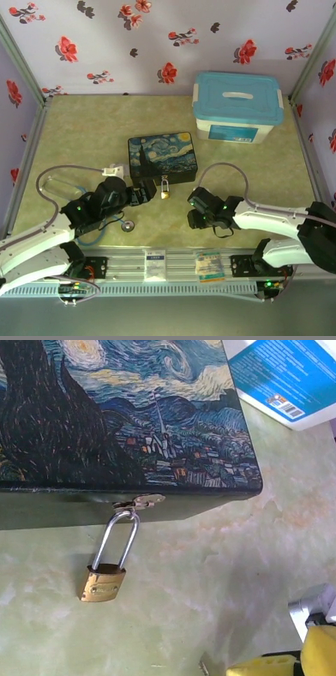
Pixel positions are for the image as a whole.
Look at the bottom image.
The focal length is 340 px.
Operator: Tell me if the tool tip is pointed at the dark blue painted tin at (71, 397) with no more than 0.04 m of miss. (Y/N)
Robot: N.
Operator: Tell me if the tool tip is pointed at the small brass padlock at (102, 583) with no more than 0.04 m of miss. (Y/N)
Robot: N.
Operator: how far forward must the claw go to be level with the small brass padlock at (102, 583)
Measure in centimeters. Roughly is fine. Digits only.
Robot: 11
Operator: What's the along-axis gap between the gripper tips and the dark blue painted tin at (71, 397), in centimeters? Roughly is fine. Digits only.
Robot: 12
